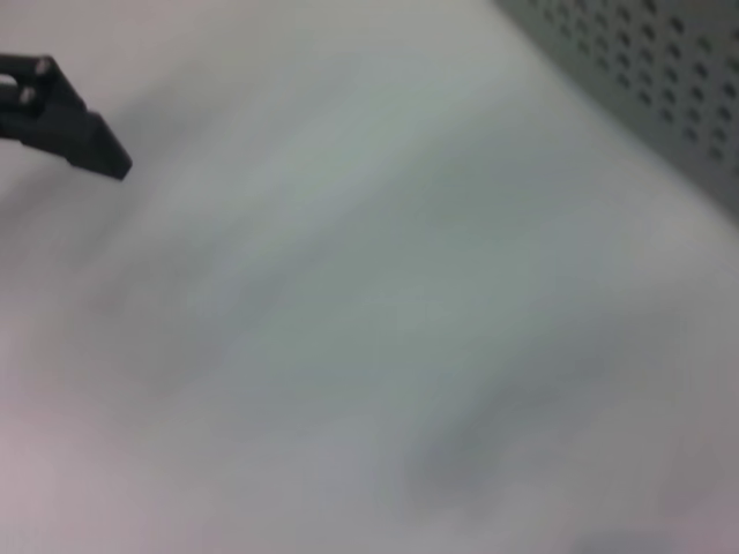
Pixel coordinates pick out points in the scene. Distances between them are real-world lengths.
Euclidean point x=44, y=70–point x=648, y=447: 0.24 metres
closer: point x=596, y=58 or point x=277, y=271: point x=596, y=58
point x=277, y=271 to point x=323, y=449 dist: 0.08 metres
camera-to-point x=323, y=449 distance: 0.27 metres
point x=375, y=269 z distance from camera: 0.29 metres
